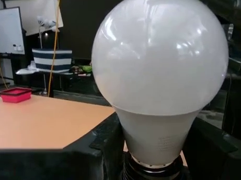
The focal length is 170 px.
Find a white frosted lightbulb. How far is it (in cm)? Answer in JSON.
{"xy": [160, 60], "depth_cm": 5.6}
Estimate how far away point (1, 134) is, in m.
0.479
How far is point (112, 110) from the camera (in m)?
0.668
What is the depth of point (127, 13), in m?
0.061
